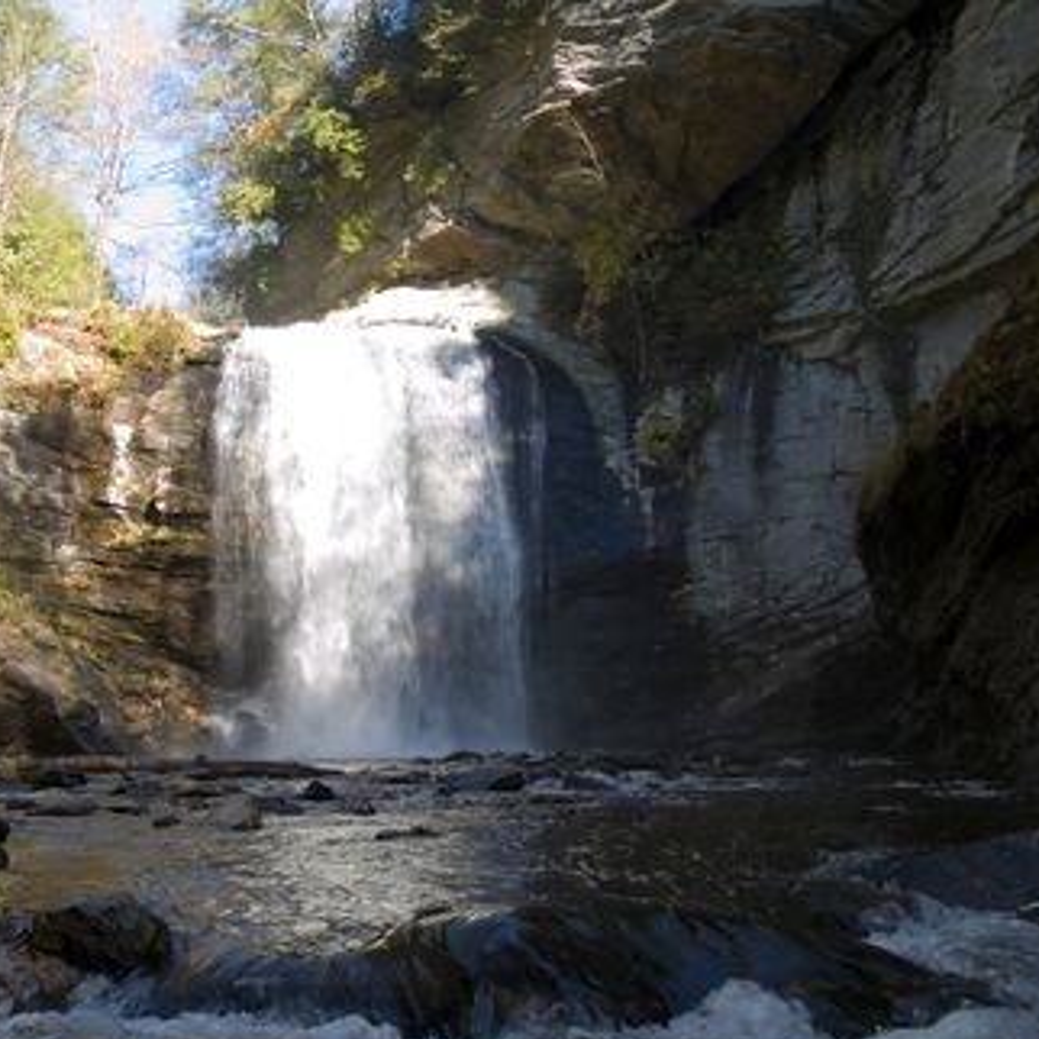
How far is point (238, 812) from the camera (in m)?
7.645
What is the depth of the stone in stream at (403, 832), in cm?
690.6
